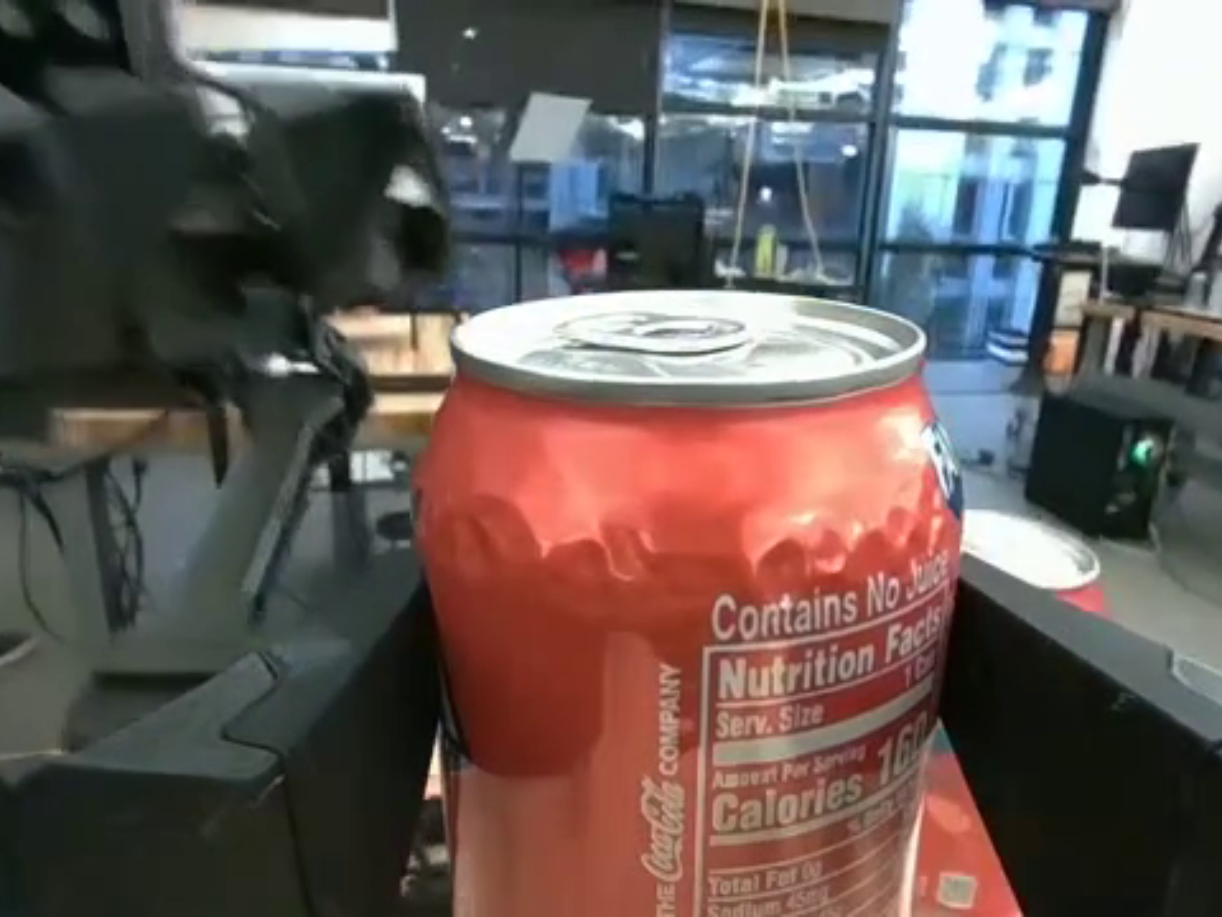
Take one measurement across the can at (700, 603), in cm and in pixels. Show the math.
Physical span ≈ 5.2 cm
Edge pixels: (436, 603), (950, 603)
Span in pixels = 950 − 436 = 514 px
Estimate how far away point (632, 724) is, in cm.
7.5
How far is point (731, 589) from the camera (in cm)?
7.1
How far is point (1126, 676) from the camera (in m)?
0.070
